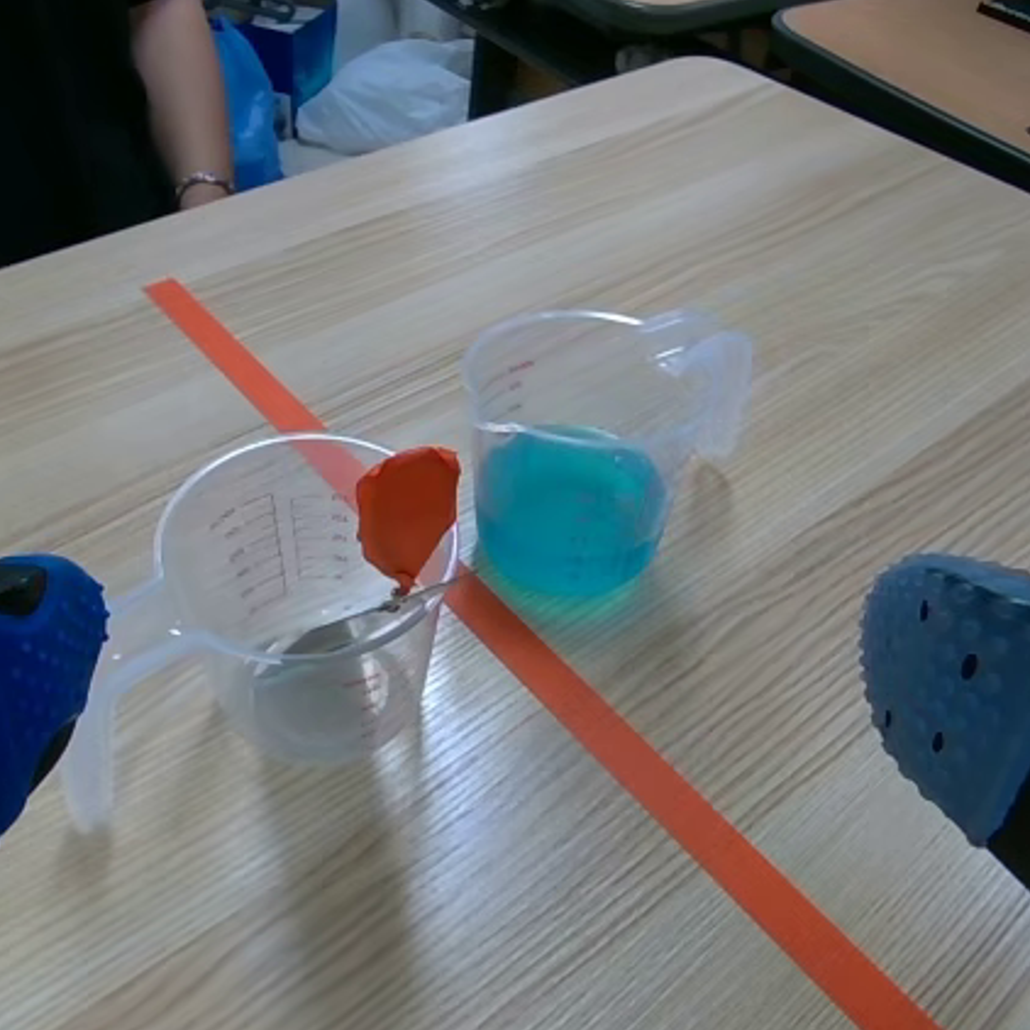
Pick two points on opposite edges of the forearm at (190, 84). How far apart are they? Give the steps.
Real span ≈ 6.4 cm
Edges: (148, 94), (219, 79)
Span in pixels = √((219 - 148)² + (94 - 79)²) = 73 px
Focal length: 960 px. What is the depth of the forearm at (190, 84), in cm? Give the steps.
Distance from the camera = focal length · real span / span in pixels = 960 · 6.4 / 73 = 84.2 cm
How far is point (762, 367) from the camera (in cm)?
50.9
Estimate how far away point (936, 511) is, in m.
0.442
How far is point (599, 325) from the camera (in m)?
0.388
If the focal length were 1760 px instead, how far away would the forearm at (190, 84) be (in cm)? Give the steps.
Distance from the camera = focal length · real span / span in pixels = 1760 · 6.4 / 73 = 154.3 cm
